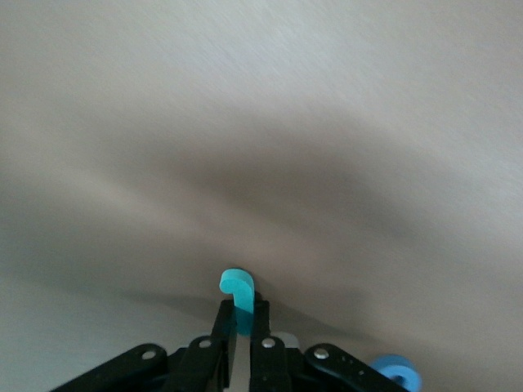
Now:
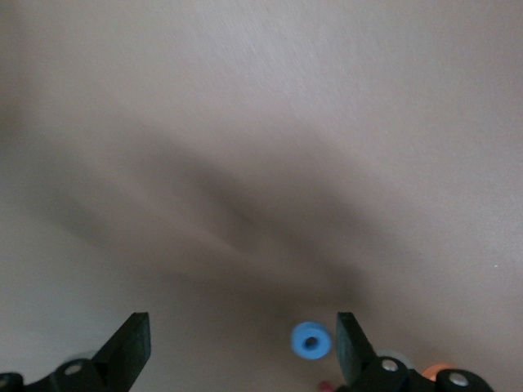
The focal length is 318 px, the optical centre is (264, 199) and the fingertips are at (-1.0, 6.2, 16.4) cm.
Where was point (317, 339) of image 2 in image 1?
[404, 378]
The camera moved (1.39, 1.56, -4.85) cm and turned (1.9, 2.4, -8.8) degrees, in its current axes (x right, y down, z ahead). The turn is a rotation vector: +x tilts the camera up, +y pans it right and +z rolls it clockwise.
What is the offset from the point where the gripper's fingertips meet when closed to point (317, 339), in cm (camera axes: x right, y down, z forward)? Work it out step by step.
Match in image 1: (404, 378)
Lens distortion: small
Corrected for the turn = (404, 378) rotated by (-1.9, -2.4, 8.8) degrees = (361, 408)
Parallax in y = 408 - 339 = 69 px
Pixels from centre = 408 - 199 = 209 px
Depth = (focal length × move down - pixels from centre × move ahead) / parallax = (318 × 1.56 - 209 × (-4.85)) / 69 = (496.08 - (-1013.65)) / 69 = 1509.73 / 69 = 21.9 cm
Right of the camera ≈ 3.7 cm
Down from the camera ≈ 9.8 cm
Offset = (right, down, depth) - fingertips = (3.7, 9.8, 21.9) - (-1.0, 6.2, 16.4) = (4.7, 3.6, 5.5) cm
If I closed now, would that point be between the fingertips? no
